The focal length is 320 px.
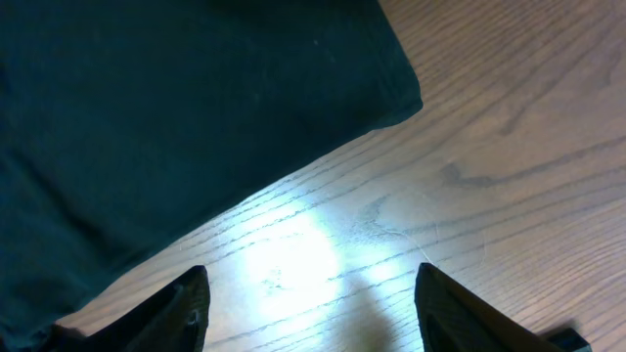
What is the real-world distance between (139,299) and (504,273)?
1.036 ft

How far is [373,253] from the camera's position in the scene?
26.4cm

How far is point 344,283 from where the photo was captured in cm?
27.1

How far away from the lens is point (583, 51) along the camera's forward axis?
0.222 metres

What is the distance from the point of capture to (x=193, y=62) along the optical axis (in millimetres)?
214

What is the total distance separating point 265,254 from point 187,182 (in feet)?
0.278

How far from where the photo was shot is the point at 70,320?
27.1 centimetres

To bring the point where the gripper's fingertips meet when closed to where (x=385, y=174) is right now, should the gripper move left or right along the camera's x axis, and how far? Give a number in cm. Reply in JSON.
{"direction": "right", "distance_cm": 5.8}

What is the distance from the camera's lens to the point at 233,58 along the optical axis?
214 mm

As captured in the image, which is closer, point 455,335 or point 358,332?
point 455,335

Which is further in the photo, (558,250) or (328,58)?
(558,250)

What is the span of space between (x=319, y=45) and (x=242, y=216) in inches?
5.47

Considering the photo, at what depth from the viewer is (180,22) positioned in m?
0.207

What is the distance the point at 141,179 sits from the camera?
0.775 feet

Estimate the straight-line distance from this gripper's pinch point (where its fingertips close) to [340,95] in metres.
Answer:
0.159

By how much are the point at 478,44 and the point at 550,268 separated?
0.205 meters

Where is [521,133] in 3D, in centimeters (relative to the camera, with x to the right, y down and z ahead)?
(16.0, -3.1, 23.8)

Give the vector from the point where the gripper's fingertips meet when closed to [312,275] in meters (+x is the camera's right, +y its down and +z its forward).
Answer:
(0.002, 0.050, 0.173)

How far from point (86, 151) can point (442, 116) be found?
0.856 ft

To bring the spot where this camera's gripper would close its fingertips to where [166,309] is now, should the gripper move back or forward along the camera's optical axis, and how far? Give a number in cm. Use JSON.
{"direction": "back", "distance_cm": 2.6}

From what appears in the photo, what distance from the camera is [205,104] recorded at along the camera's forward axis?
0.222 metres

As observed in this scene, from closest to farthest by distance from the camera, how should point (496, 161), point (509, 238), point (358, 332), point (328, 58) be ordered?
point (328, 58), point (496, 161), point (509, 238), point (358, 332)

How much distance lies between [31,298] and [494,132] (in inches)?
15.52

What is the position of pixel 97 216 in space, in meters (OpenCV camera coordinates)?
(-0.164, 0.032, 0.243)

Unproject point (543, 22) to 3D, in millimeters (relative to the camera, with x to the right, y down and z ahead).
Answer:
(160, -104, 216)

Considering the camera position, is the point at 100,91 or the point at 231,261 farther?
the point at 231,261

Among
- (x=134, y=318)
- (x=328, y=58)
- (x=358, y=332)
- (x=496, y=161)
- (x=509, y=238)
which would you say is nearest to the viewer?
(x=134, y=318)
